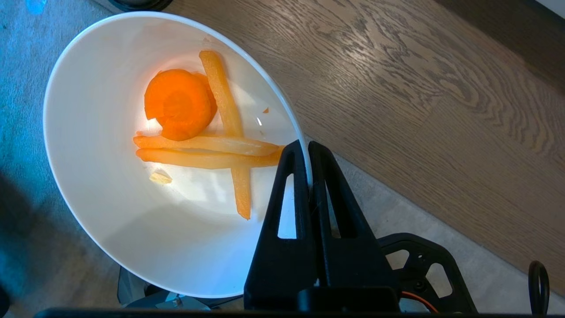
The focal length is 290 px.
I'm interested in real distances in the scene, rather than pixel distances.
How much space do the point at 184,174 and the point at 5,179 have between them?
1.077 metres

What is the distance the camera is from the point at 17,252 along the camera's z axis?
3.037 ft

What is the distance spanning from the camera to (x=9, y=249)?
92.7cm

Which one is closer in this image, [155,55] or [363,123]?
[155,55]

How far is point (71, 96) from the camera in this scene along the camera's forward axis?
0.121 m

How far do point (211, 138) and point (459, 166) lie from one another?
0.784m

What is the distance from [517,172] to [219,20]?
871 mm

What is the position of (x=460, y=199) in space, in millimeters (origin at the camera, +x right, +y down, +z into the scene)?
(481, 108, 765)

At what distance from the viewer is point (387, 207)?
2.580 feet

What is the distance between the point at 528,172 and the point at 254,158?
2.903 ft

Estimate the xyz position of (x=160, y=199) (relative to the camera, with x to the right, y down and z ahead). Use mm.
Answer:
(-72, 23, 164)

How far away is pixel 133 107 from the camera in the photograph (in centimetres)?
14.8

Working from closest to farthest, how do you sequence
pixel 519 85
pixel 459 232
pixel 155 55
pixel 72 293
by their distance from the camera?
pixel 155 55
pixel 519 85
pixel 459 232
pixel 72 293

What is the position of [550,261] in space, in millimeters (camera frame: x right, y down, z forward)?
(748, 286, 787)

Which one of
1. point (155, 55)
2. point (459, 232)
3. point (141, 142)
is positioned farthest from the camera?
point (459, 232)

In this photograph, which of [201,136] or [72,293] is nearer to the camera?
[201,136]

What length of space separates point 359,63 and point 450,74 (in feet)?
0.741

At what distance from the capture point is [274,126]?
0.453 ft

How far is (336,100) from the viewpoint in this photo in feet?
2.422

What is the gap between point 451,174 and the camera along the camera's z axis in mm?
752

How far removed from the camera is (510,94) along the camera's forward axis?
69.8cm

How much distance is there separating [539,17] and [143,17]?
901mm

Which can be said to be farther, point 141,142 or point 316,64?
point 316,64
